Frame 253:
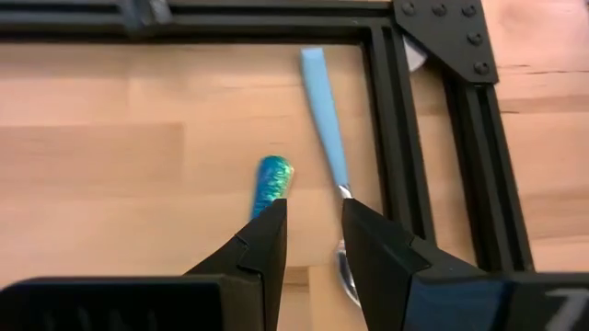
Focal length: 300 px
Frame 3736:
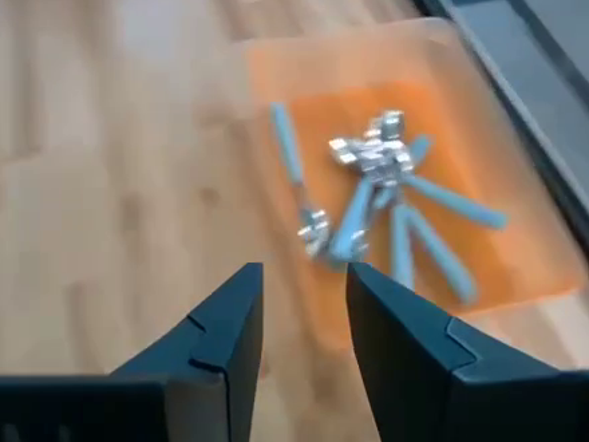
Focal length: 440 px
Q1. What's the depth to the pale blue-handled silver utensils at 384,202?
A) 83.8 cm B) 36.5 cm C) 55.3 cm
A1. B) 36.5 cm

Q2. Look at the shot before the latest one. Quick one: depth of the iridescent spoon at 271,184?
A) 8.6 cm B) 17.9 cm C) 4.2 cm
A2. B) 17.9 cm

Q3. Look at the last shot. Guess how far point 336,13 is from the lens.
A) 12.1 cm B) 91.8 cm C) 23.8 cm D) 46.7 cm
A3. D) 46.7 cm

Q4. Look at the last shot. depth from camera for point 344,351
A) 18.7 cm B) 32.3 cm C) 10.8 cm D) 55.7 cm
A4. B) 32.3 cm

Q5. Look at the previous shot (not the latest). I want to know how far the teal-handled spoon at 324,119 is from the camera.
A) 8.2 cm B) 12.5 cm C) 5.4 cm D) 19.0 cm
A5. D) 19.0 cm

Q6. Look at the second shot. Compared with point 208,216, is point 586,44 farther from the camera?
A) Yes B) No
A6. A) Yes

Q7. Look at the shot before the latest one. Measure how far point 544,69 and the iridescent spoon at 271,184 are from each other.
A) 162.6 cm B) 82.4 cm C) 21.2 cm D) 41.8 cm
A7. C) 21.2 cm

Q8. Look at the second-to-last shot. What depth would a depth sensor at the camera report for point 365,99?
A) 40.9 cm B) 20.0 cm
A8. B) 20.0 cm

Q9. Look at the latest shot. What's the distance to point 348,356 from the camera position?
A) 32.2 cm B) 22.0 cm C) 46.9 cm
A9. A) 32.2 cm

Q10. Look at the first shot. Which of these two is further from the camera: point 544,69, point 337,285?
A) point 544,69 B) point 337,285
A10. A) point 544,69

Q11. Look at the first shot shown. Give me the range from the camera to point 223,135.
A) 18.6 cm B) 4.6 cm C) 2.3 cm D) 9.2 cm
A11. A) 18.6 cm

